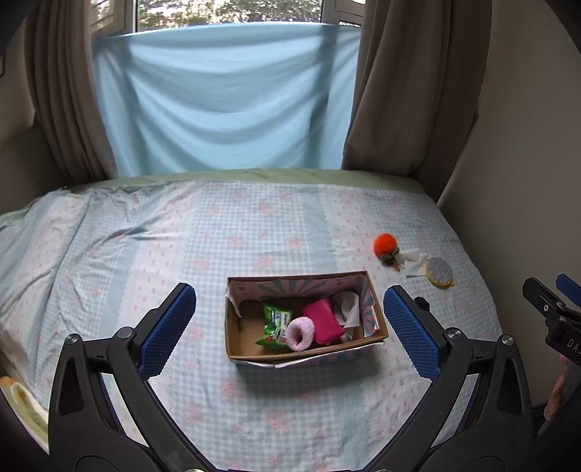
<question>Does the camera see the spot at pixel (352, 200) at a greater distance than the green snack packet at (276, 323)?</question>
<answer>Yes</answer>
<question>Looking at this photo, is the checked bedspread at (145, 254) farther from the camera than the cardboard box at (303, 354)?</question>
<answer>Yes</answer>
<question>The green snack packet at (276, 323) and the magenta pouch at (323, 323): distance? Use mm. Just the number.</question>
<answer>102</answer>
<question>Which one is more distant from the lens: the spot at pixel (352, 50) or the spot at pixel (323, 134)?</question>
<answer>spot at pixel (323, 134)</answer>
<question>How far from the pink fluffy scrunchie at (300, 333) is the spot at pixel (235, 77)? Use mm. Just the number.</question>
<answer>963</answer>
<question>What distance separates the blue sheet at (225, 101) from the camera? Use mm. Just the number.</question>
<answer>868</answer>
